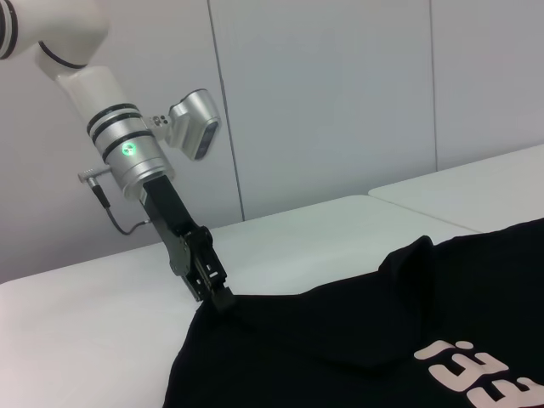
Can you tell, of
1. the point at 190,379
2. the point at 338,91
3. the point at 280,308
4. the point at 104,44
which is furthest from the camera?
the point at 338,91

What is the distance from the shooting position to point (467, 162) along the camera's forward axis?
103.5 centimetres

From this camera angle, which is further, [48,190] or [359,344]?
[48,190]

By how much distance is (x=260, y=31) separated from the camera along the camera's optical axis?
0.85 metres

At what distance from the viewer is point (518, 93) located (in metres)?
1.02

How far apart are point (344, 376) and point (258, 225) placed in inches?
16.90

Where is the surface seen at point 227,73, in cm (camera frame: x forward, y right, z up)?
(85.5, -8.3, 21.9)

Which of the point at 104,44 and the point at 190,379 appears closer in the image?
the point at 190,379

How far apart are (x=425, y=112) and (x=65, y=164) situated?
25.30 inches

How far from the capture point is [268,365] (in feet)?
1.42

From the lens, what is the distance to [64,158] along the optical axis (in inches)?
31.73

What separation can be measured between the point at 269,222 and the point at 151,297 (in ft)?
0.88

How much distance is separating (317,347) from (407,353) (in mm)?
76

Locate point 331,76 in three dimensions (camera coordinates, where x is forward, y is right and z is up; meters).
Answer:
(0.908, 0.095, 0.227)

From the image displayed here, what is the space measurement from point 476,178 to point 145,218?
0.57m

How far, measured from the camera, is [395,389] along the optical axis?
1.265 feet

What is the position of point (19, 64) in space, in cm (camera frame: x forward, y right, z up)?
(75.5, -37.3, 20.5)

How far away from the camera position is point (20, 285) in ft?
2.31

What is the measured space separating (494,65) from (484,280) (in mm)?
613

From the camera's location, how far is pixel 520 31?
3.251 feet

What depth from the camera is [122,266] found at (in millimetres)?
718

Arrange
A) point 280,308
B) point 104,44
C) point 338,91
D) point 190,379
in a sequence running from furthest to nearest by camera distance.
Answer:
point 338,91 > point 104,44 > point 280,308 > point 190,379

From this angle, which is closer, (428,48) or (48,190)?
(48,190)
